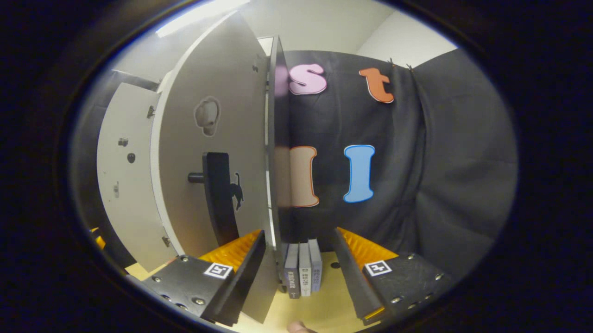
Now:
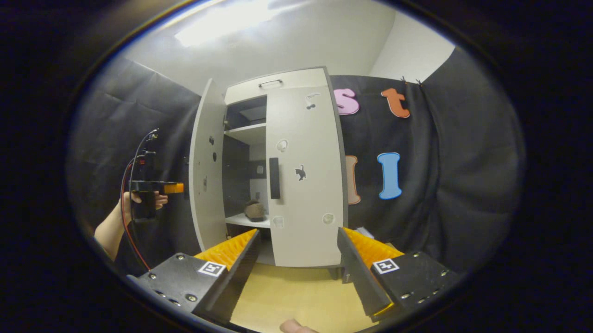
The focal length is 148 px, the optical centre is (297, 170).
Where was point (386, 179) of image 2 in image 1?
[354, 178]
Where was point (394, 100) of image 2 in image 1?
[376, 81]
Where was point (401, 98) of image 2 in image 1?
[385, 80]
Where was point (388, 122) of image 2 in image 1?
[363, 108]
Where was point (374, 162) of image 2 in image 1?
[339, 156]
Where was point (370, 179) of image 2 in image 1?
[333, 176]
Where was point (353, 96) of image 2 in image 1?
[320, 73]
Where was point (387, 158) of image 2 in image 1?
[357, 152]
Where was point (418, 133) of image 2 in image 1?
[401, 123]
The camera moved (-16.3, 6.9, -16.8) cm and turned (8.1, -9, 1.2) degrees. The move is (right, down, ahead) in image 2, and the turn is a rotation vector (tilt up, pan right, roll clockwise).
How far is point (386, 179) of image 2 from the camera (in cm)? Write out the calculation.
Same point in image 1: (354, 178)
Lens distortion: too large to triangulate
Depth ~ 79.7 cm
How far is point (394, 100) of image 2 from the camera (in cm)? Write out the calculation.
Same point in image 1: (376, 81)
Lens distortion: too large to triangulate
Depth ~ 79.0 cm
